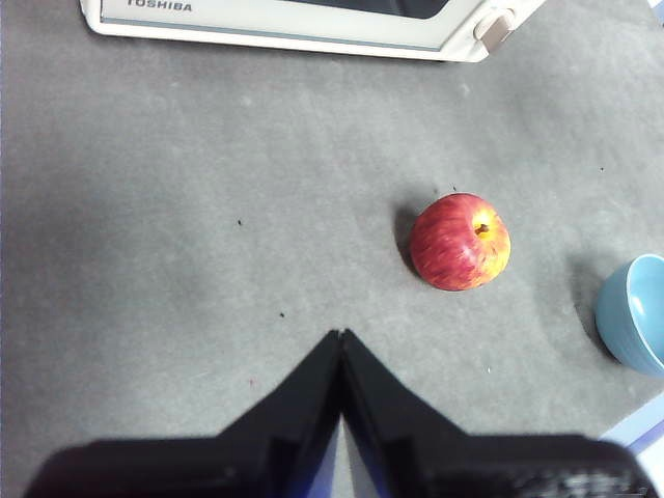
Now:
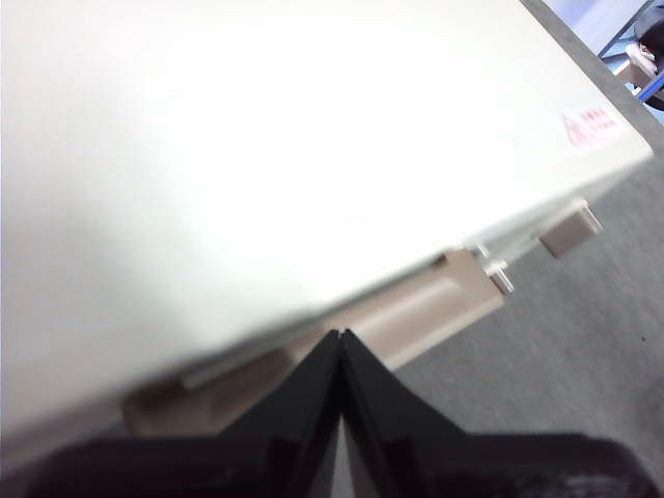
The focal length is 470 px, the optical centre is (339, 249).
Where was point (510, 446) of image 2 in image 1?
on the gripper
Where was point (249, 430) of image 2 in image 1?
on the gripper
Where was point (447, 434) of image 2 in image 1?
on the gripper
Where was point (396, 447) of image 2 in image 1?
on the gripper
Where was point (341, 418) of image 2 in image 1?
on the gripper
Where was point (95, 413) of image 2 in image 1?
out of view
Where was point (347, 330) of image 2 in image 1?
on the gripper
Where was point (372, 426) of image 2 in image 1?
on the gripper
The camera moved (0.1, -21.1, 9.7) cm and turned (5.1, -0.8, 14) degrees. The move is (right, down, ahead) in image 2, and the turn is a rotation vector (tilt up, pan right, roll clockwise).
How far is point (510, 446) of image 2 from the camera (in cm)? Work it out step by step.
Same point in image 1: it moves with the camera, so can't triangulate
Depth ≈ 5.5 cm
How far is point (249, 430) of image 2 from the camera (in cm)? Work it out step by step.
Same point in image 1: it moves with the camera, so can't triangulate
Depth ≈ 8.0 cm
